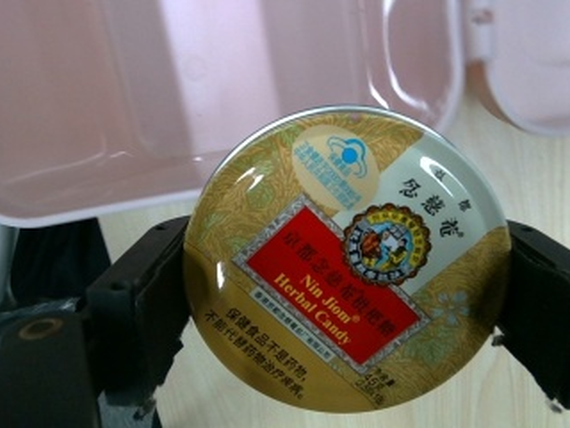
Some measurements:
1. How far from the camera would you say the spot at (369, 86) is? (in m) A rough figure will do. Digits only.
0.23
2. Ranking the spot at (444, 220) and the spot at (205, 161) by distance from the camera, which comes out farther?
spot at (205, 161)
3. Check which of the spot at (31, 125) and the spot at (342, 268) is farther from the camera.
spot at (31, 125)
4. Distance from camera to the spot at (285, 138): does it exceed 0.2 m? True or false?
False.
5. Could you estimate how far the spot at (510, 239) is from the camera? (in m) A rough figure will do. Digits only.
0.07
